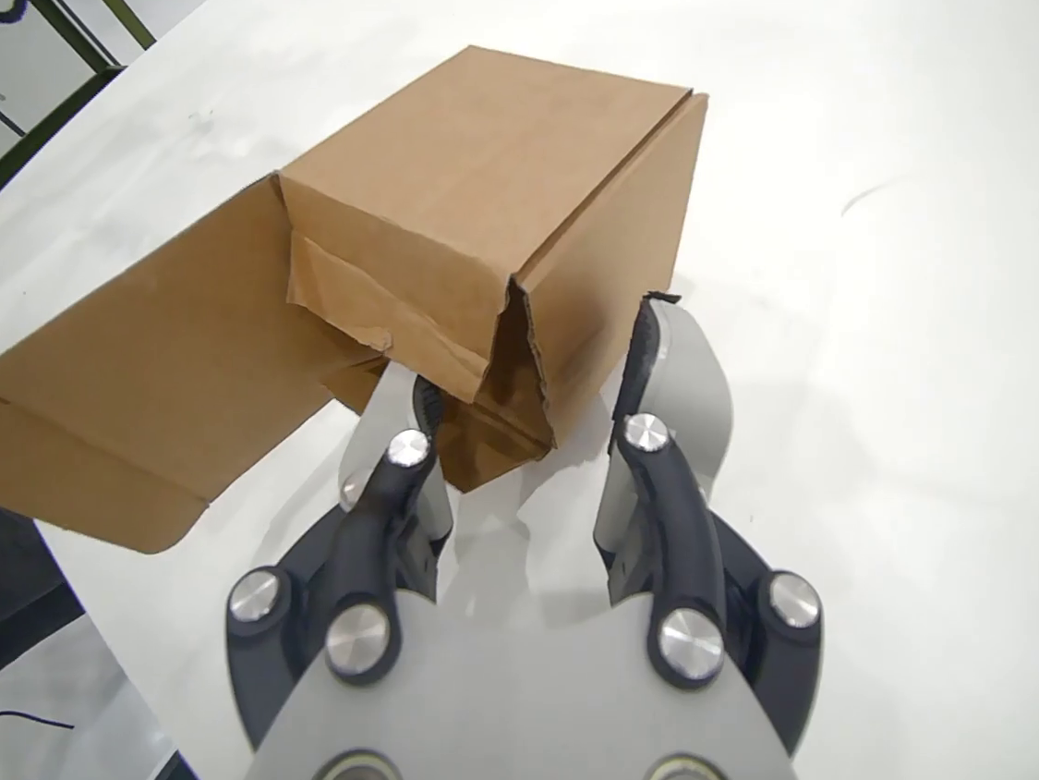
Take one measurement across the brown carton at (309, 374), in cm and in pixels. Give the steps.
Actual span ~ 19.2 cm
Edges: (68, 527), (701, 127)
Span in pixels = sqrt((701 - 68)**2 + (527 - 127)**2) = 749 px
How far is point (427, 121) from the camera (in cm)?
11.6
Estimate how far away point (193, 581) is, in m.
0.17
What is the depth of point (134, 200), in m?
0.31
